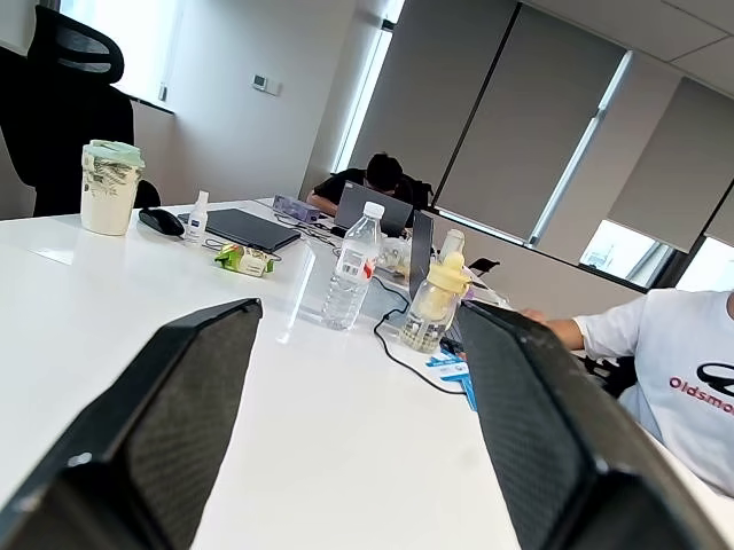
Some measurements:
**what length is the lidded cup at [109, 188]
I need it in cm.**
17.2 centimeters.

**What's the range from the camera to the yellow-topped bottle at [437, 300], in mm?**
667 millimeters.

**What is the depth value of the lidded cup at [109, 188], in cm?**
61.3 centimeters.

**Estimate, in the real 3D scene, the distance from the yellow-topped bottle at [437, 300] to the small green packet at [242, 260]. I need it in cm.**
40.4 centimeters.

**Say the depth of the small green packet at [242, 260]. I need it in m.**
0.714 meters.

